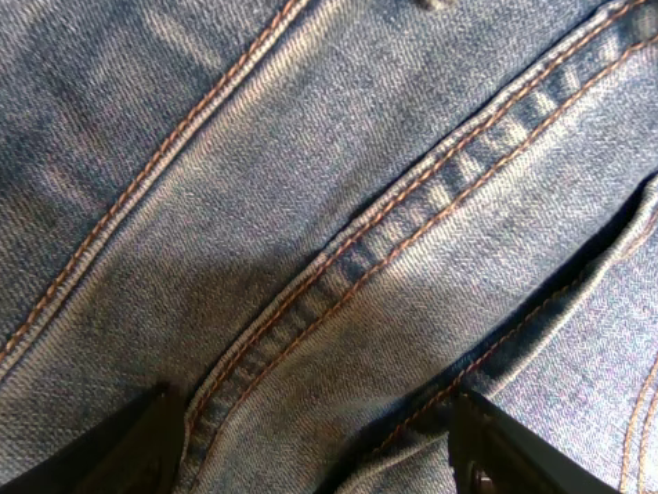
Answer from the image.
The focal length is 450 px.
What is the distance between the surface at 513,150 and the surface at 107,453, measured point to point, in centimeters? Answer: I'd say 8.6 cm.
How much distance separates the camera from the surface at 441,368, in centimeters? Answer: Its depth is about 9.6 cm.
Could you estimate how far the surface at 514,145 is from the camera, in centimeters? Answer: The depth is 8.8 cm.
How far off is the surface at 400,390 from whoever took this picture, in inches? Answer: Looks like 3.8 in.
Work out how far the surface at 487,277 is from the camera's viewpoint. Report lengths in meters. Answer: 0.093 m or so.
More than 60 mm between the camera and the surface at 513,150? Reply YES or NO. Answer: YES
